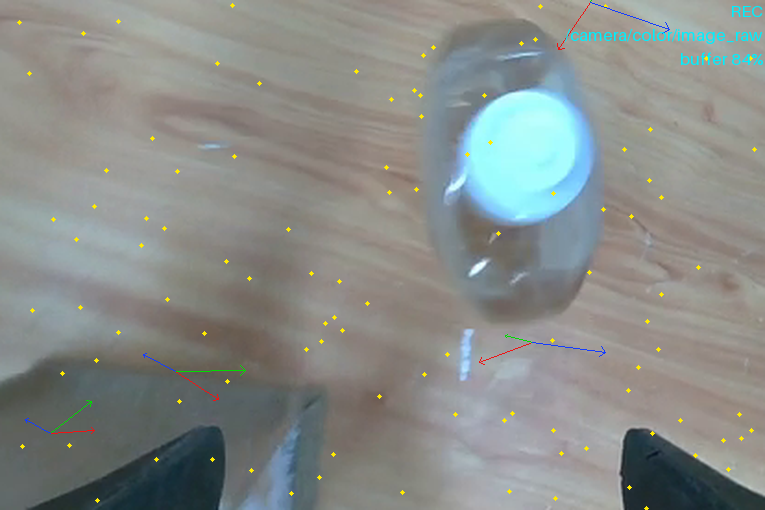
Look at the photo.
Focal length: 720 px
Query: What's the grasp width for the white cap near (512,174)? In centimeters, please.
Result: about 3.0 centimetres
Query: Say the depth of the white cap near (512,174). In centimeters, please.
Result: about 16.4 centimetres
